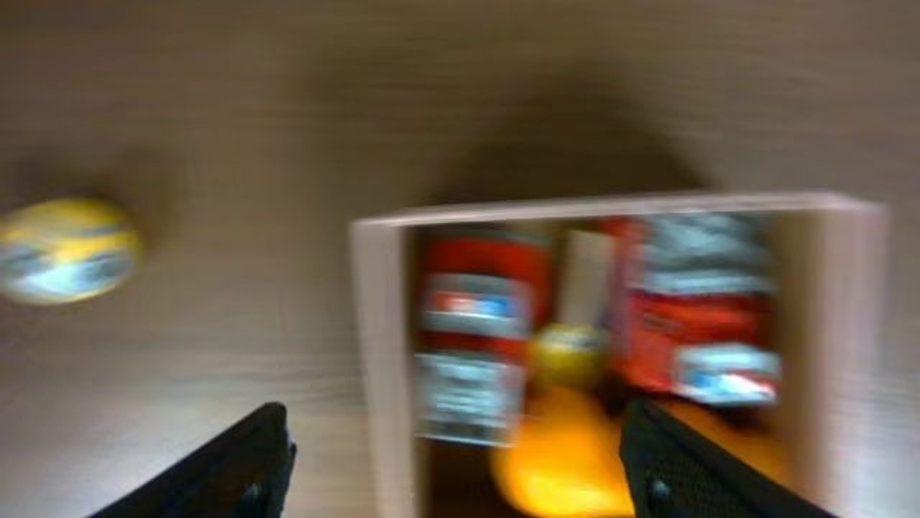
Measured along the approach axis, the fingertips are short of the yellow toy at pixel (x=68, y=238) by 15.8 centimeters.
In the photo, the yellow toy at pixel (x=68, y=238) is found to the left of the gripper.
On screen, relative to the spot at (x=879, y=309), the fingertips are lower.
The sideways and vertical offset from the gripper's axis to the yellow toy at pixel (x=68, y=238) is 21.3 centimeters left and 2.7 centimeters down.
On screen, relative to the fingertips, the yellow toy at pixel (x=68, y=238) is higher.
